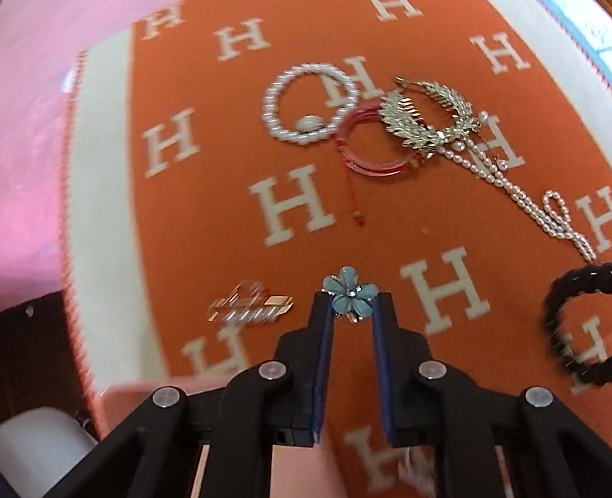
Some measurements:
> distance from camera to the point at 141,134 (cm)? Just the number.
29.3
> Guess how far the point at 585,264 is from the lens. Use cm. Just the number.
21.6
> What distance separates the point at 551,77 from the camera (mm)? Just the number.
259
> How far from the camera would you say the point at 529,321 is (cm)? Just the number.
21.5
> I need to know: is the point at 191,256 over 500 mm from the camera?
no
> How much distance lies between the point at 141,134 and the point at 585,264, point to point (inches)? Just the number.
16.0
